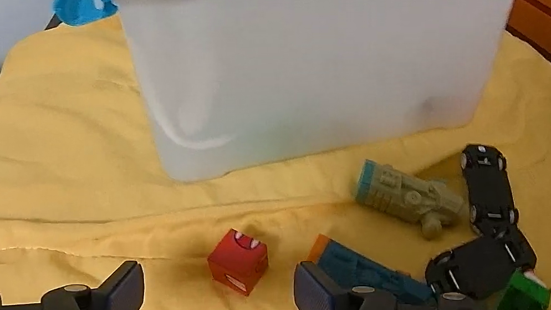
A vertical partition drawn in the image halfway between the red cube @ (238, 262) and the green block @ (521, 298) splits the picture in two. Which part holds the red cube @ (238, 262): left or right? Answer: left
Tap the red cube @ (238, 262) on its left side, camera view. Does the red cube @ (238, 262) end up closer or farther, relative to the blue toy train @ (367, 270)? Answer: closer
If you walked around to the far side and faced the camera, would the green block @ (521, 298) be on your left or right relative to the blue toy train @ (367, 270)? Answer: left
